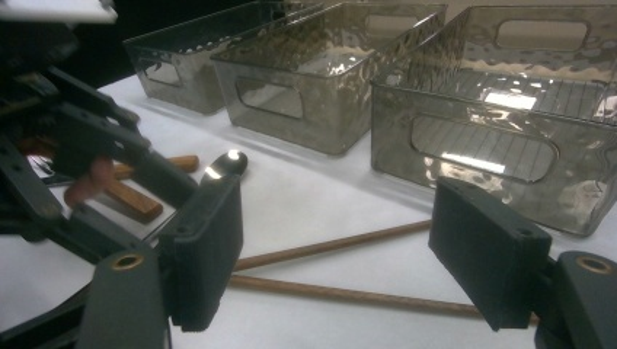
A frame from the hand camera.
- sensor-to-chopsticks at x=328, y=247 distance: 8.1 inches.
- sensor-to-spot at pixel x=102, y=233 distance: 5.5 inches.
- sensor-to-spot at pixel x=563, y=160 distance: 6.8 inches.
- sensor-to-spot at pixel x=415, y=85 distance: 11.6 inches.
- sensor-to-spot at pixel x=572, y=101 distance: 12.8 inches.
